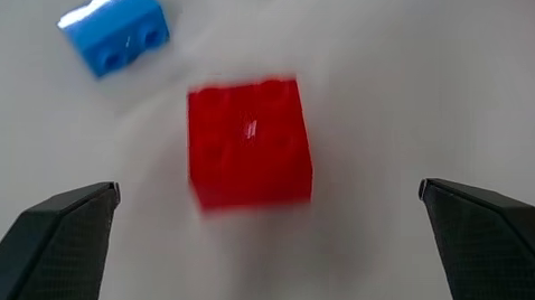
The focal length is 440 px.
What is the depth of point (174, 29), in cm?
18.0
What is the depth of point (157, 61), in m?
0.173
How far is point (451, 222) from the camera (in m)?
0.091
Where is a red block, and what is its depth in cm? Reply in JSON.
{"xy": [250, 141], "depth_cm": 12.0}
